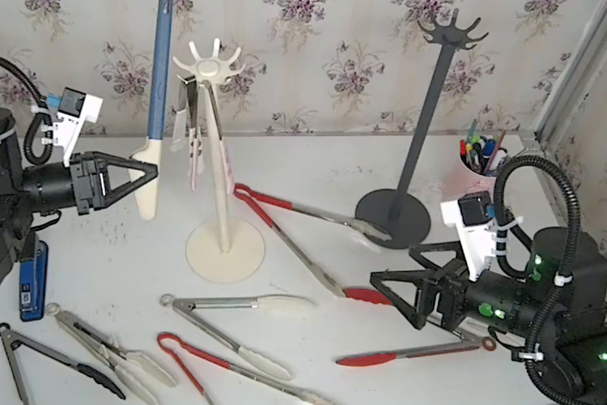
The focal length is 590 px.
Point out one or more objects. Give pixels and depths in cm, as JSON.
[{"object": "white utensil rack stand", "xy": [222, 255], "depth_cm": 104.4}, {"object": "pink pen cup", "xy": [479, 154], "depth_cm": 104.4}, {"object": "dark grey utensil rack stand", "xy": [398, 218], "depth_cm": 109.1}, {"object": "black tipped steel tongs", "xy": [14, 336], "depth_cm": 93.2}]
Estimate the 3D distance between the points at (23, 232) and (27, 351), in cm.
37.7
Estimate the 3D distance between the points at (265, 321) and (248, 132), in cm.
45.3
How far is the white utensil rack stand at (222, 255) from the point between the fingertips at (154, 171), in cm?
33.6
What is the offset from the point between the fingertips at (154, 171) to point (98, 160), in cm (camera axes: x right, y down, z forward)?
-6.0, -1.1, -4.5
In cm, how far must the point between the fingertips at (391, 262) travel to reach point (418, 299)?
8.7
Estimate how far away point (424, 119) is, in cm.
91.1
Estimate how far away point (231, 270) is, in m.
1.032
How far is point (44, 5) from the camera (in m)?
1.049
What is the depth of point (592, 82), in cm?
113.7
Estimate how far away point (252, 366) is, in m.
0.914
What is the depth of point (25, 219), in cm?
64.6
